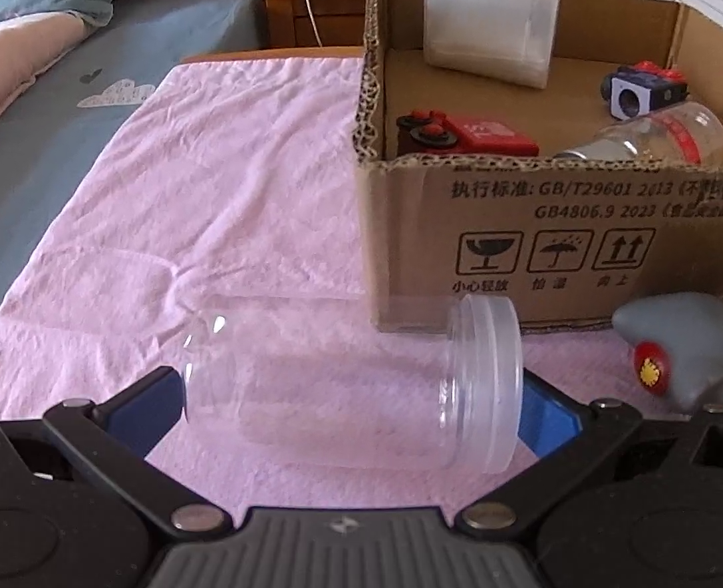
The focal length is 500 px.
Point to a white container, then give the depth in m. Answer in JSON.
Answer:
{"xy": [489, 30], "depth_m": 0.264}

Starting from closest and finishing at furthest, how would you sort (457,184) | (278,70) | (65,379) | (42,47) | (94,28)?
1. (457,184)
2. (65,379)
3. (278,70)
4. (42,47)
5. (94,28)

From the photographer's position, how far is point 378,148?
5.51 inches

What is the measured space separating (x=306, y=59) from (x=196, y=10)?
0.524 m

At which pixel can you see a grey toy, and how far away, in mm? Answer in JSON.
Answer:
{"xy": [709, 347], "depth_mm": 126}

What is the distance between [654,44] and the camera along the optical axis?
1.005ft

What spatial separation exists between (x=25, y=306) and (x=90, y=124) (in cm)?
37.3

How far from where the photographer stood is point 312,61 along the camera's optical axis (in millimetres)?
345

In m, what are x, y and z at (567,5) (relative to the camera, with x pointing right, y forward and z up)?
(0.152, 0.293, 0.205)

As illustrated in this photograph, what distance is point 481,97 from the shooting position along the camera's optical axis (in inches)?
10.87

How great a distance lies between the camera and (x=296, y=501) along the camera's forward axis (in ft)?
0.477

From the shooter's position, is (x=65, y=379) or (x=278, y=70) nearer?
(x=65, y=379)

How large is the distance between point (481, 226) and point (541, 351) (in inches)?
2.46

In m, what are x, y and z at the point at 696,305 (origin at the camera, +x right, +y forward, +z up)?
(0.112, 0.138, -0.006)

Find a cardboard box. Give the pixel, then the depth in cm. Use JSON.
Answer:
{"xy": [616, 234], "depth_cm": 14.3}

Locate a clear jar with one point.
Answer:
(350, 393)

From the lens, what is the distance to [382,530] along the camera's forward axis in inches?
2.39

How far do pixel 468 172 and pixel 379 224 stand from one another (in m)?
0.031

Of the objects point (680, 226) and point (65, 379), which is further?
point (65, 379)

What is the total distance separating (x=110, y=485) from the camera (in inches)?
2.61

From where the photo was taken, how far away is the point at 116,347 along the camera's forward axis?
0.604 ft
